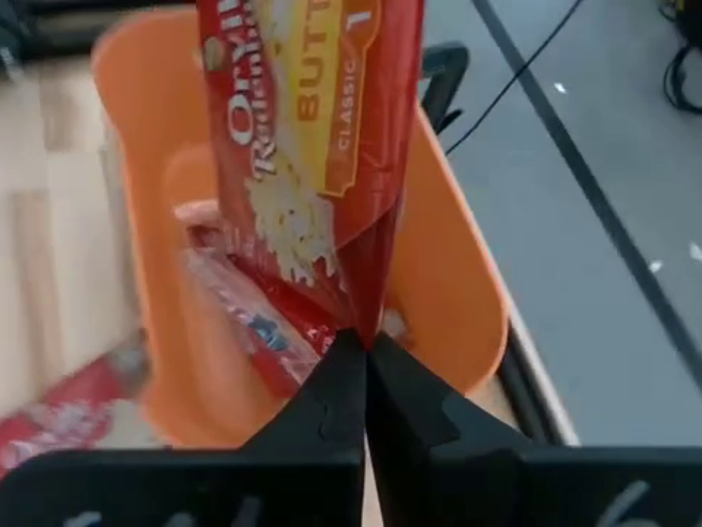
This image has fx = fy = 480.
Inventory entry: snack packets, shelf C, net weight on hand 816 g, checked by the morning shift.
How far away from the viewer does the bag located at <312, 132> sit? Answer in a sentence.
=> The bag located at <312, 132> sits about 10.5 cm away.
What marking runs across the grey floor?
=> A dark straight stripe
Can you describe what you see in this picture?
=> A black gripper holds a red and yellow Orville Redenbacher's packet over an orange bin with more packaging inside, next to a light wooden surface and a grey floor.
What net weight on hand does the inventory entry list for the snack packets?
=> The entry lists a net weight of 816 g on hand.
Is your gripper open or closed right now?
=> Closed on a packet
